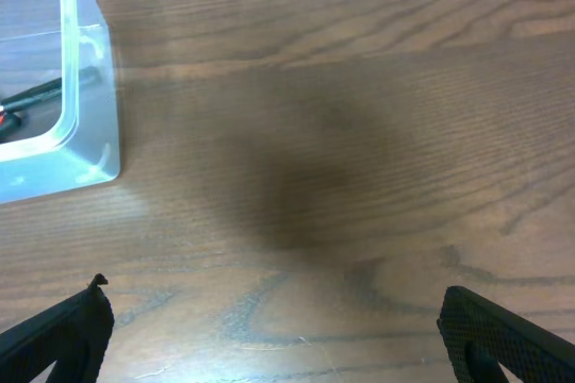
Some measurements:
Horizontally, the container seen at [33, 38] is offset from the gripper to the left.
